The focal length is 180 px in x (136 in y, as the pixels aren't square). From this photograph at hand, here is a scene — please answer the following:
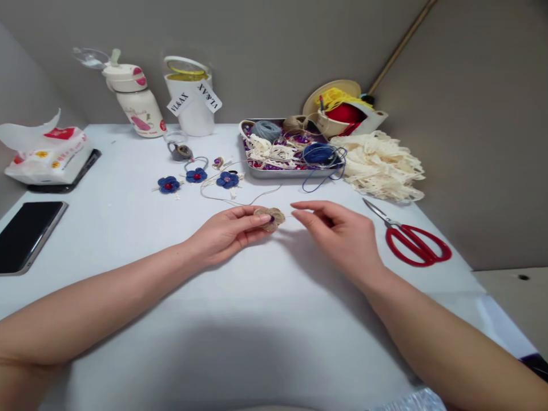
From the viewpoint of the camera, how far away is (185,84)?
0.342 metres

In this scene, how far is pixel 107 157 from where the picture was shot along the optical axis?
34.5cm

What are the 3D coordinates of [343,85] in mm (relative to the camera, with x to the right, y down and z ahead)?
(160, -387, 485)

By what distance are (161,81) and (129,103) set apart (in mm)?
93

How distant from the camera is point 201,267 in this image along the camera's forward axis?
21.5cm

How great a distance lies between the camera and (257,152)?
393 mm

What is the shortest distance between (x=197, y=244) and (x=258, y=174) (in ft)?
0.777

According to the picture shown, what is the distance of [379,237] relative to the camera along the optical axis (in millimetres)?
364

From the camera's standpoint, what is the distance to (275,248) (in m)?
0.301

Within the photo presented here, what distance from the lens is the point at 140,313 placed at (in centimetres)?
18.2

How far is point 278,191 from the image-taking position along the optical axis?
384 millimetres

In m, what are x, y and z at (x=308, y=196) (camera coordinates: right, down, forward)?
(0.065, -0.024, 0.392)

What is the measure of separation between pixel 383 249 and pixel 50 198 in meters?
0.628

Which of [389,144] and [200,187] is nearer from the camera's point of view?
[200,187]

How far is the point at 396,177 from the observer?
15.08 inches

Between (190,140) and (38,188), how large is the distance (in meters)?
0.357

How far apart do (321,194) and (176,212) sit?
0.970 ft

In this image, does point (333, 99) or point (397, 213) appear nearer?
point (397, 213)

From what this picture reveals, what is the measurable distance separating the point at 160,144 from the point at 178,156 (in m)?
0.103

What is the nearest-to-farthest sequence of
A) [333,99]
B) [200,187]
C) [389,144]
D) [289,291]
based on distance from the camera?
[289,291], [200,187], [389,144], [333,99]

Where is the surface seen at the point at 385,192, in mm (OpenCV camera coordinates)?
(212, -33, 414)

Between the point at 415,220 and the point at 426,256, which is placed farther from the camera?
the point at 415,220

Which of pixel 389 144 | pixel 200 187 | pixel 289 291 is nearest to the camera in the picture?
pixel 289 291
